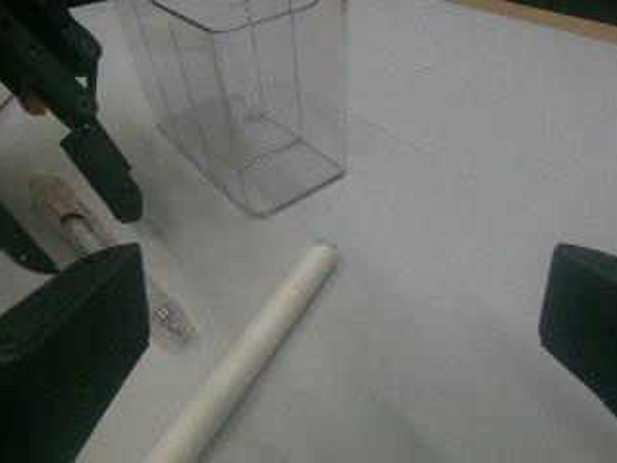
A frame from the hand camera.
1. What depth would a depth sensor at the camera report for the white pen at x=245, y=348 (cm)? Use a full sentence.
The estimated depth of the white pen at x=245, y=348 from the camera is 13.9 centimetres.
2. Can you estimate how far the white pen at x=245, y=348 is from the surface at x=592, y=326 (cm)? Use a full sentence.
A straight line from the surface at x=592, y=326 to the white pen at x=245, y=348 would be 9.7 centimetres long.
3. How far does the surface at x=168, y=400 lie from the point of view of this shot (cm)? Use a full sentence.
The surface at x=168, y=400 appears at a camera distance of 13.7 centimetres.
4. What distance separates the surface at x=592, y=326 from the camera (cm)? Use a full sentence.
Seen from the camera, the surface at x=592, y=326 lies at a depth of 7.9 centimetres.
